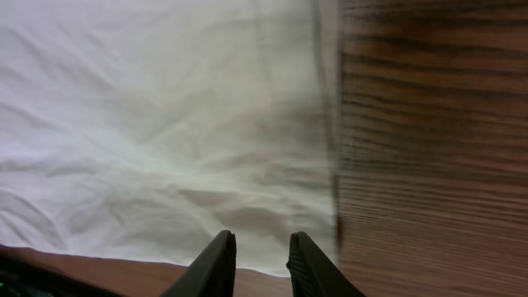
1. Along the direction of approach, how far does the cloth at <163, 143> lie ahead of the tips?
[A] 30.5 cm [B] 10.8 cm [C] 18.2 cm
[B]
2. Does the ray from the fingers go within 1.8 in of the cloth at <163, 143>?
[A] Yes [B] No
[B]
